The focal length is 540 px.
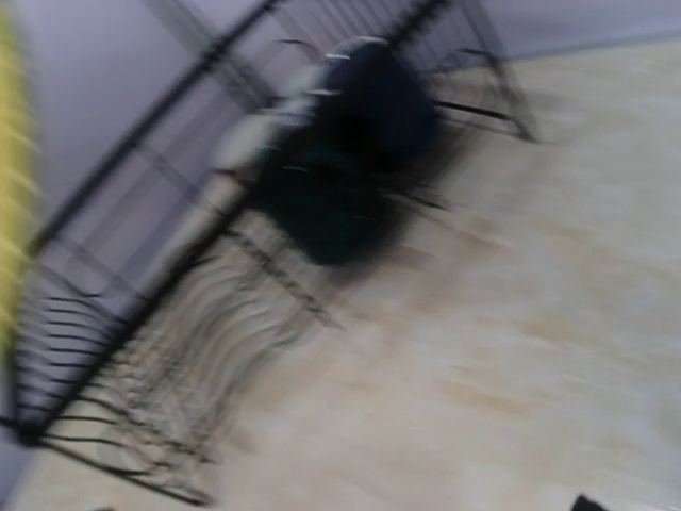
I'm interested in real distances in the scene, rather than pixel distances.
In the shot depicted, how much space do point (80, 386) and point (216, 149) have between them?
556mm

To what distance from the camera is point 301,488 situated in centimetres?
34.6

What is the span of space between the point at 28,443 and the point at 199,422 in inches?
6.87

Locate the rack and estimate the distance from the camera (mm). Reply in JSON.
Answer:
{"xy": [159, 351], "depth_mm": 555}

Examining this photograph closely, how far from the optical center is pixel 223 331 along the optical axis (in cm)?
50.8

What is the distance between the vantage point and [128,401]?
53.4 cm

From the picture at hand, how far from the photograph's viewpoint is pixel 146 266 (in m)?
0.72

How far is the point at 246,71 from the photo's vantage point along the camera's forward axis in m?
0.78

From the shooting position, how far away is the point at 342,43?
2.074 ft

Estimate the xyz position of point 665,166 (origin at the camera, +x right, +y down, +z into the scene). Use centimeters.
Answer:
(21.9, -5.9, 32.4)

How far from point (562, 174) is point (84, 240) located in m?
0.57

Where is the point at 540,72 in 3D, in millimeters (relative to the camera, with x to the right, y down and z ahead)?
(185, -165, 459)

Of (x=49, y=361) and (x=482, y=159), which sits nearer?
(x=482, y=159)

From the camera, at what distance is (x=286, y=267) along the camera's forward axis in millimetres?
508

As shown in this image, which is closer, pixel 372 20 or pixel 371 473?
pixel 371 473

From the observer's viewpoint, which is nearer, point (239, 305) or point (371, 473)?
point (371, 473)

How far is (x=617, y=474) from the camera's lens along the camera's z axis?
9.37 inches

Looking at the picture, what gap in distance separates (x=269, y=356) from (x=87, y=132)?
41.8 cm
